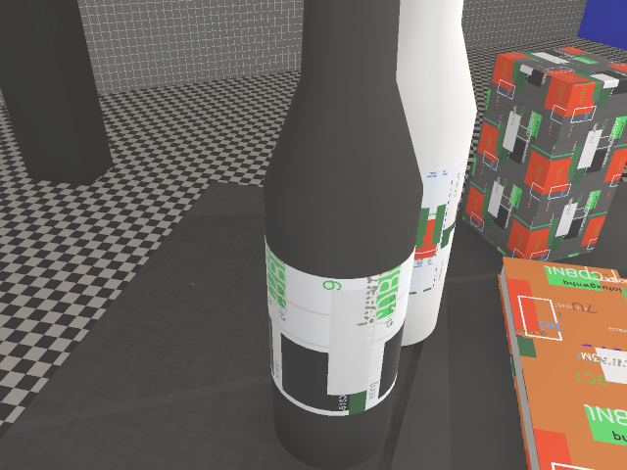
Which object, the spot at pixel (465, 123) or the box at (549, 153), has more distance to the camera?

The box at (549, 153).

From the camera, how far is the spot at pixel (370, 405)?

22.9 centimetres.

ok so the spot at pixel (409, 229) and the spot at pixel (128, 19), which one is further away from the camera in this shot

The spot at pixel (128, 19).

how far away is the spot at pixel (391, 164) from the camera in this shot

17.2 centimetres.

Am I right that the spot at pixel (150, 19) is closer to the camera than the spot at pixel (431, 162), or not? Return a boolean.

False

